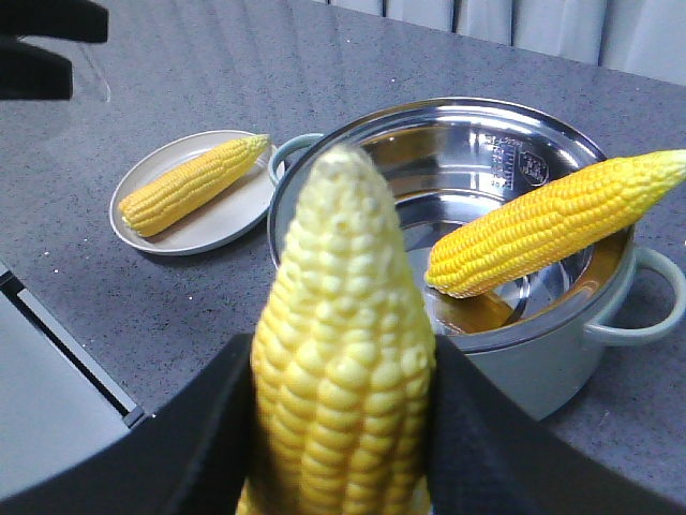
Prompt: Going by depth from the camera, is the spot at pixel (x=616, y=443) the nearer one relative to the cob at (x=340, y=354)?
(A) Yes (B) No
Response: B

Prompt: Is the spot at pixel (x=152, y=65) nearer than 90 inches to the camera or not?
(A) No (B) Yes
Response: B

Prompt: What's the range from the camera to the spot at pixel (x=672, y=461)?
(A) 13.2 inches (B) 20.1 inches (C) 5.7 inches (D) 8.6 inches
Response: A

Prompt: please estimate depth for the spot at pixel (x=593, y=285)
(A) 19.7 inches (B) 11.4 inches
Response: B

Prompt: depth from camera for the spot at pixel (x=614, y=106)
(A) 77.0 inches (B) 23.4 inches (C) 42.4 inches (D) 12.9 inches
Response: B

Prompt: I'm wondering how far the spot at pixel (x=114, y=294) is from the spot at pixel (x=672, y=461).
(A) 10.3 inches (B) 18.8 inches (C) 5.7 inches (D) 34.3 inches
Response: B

